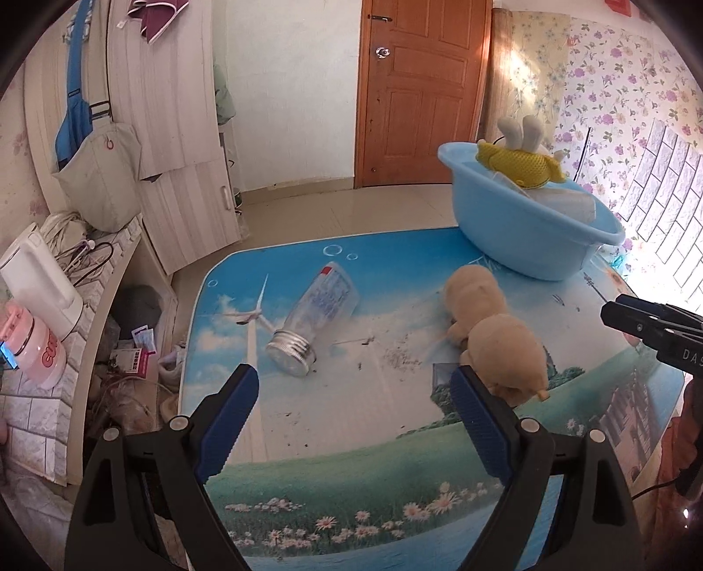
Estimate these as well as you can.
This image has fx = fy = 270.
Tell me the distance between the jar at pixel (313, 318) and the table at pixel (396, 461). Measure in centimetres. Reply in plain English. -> The Euclidean distance from the jar at pixel (313, 318) to the table at pixel (396, 461) measures 10.3 cm.
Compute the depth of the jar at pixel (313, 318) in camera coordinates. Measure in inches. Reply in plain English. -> From where the picture was taken, the jar at pixel (313, 318) is about 6.7 in away.
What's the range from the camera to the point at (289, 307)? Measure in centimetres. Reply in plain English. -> The z-distance from the camera to the point at (289, 307) is 21.9 cm.
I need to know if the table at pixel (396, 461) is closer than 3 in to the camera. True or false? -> False.
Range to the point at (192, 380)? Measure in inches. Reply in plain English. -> Seen from the camera, the point at (192, 380) lies at a depth of 6.5 in.
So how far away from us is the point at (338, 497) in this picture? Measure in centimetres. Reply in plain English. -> The distance from the camera to the point at (338, 497) is 11.7 cm.
